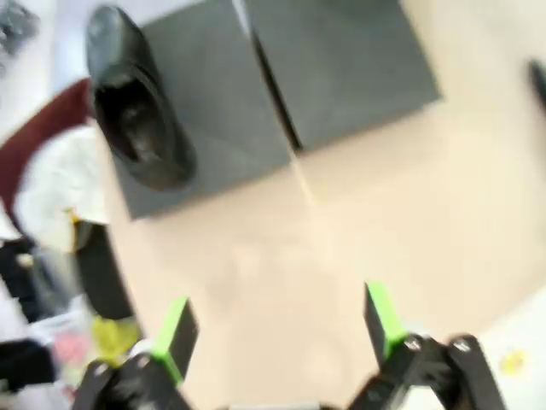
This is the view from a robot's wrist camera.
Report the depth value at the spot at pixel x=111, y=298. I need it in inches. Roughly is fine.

36

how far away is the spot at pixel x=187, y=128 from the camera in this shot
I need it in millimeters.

349

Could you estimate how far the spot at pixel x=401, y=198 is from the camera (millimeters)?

403

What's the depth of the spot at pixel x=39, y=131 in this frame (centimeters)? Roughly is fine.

63

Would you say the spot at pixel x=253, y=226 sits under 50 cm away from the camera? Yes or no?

yes

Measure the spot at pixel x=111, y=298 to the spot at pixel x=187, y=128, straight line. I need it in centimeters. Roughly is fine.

81

